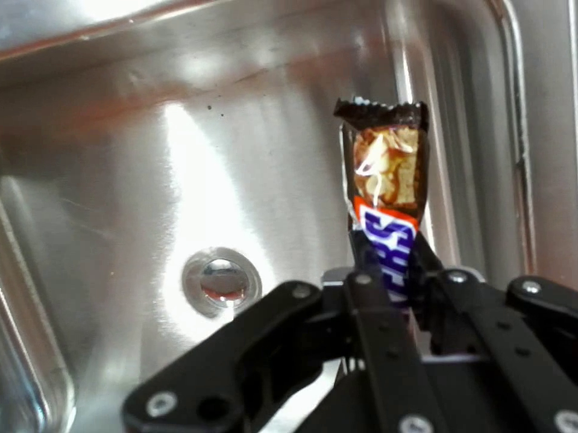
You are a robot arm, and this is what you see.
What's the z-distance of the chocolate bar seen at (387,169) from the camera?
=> 14.7 centimeters
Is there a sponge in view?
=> No
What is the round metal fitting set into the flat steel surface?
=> A drain
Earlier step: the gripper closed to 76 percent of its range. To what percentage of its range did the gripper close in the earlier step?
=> The gripper closed to 76 percent of its range.
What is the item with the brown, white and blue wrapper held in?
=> The black gripper
